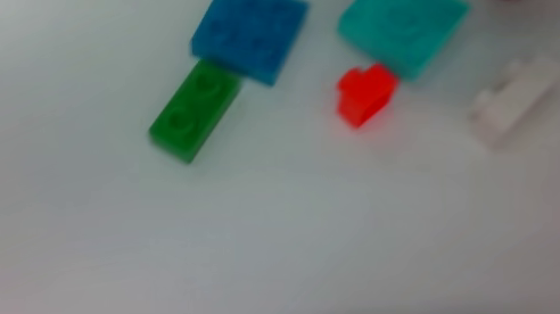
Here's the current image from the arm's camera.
For a two-finger grasp, how wide is the green brick?
1.7 cm
Measure how far the green brick at (195, 110) and the blue tile at (248, 26) are from each other.
a. 1.6 cm
b. 3.6 cm
c. 2.4 cm
b.
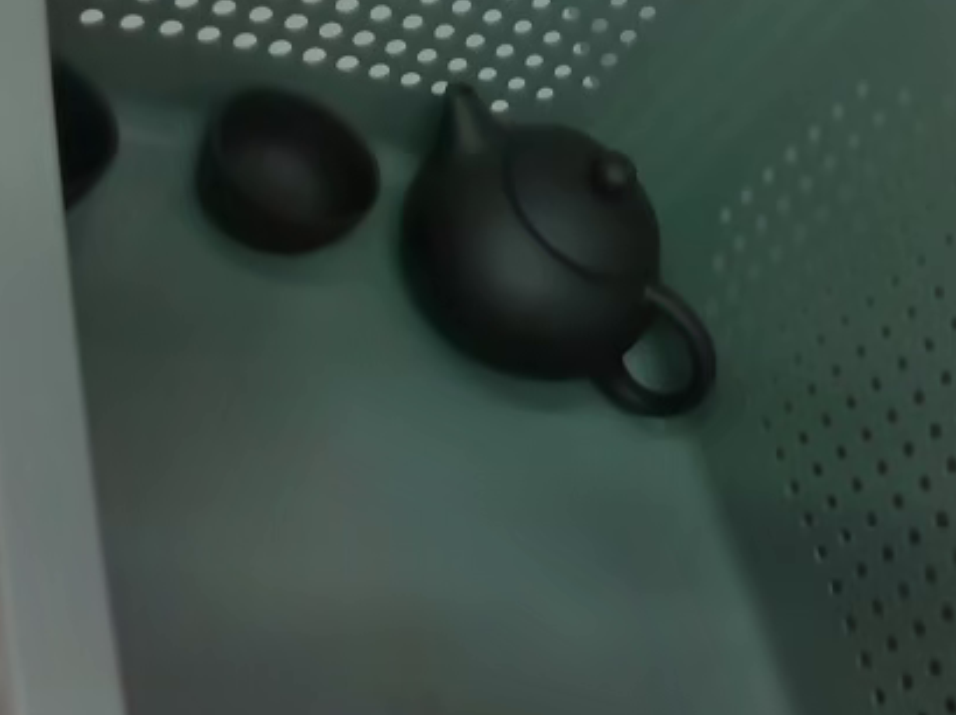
For a two-finger grasp, how wide is the small dark cup?
a. 0.6 cm
b. 2.3 cm
c. 4.4 cm
d. 1.2 cm
c.
Measure how far the small dark cup at (285, 166) and the black teapot at (546, 252) are from each other.
a. 7.3 cm
b. 13.1 cm
c. 23.6 cm
d. 42.5 cm
a.
